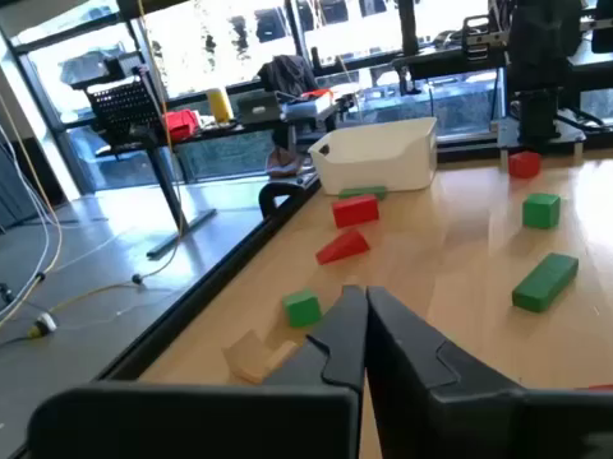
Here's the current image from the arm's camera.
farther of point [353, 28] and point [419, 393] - point [353, 28]
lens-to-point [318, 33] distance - 331 cm
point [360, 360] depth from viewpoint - 7 cm
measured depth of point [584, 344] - 29 cm
